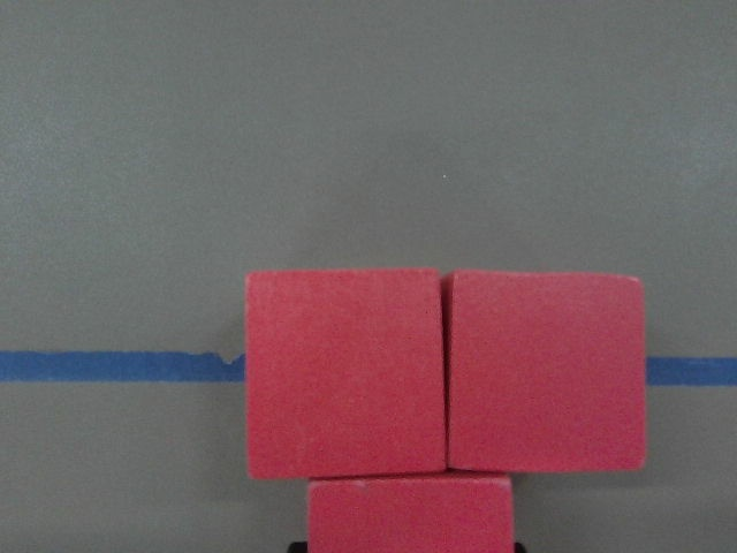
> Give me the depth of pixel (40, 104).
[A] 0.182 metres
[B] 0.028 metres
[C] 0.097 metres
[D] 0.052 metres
[A] 0.182 metres
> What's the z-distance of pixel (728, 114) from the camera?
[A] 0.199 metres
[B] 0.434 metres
[A] 0.199 metres
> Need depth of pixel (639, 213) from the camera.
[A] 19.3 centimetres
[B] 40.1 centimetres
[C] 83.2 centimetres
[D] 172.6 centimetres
[A] 19.3 centimetres
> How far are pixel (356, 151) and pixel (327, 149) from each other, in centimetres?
1.0 centimetres
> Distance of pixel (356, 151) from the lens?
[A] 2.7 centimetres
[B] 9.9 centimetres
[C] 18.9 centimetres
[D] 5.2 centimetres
[C] 18.9 centimetres
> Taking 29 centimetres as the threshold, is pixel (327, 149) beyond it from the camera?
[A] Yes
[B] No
[B] No
